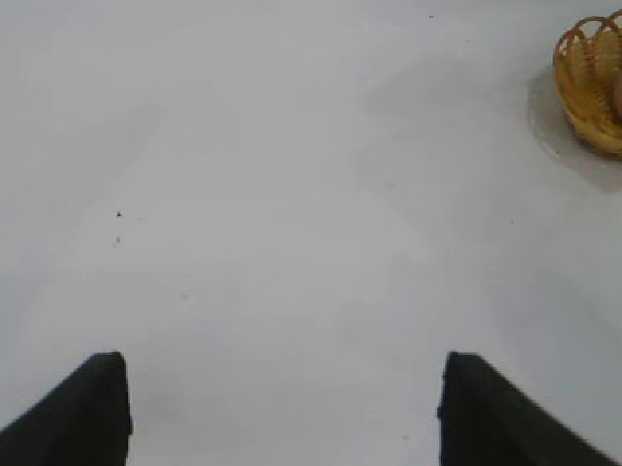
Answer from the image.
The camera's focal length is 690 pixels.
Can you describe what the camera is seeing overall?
The view shows a mostly bare, pale surface with a few small dark specks and faint smudges. A woven, straw-coloured basket is partly visible at the upper right, and two dark gripper fingers show at the bottom corners.
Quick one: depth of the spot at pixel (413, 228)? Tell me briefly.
16.7 inches or so.
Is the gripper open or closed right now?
The gripper is open, with its two dark fingers spread apart.
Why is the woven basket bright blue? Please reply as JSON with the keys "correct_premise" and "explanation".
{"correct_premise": false, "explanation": "The woven basket is not blue; it is a yellowish straw colour."}
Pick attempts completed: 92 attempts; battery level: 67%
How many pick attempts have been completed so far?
So far, 92 pick attempts have been completed.
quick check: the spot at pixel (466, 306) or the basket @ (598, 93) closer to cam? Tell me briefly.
Should be the spot at pixel (466, 306).
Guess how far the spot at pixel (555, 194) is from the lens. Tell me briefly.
Depth: 17.4 inches.
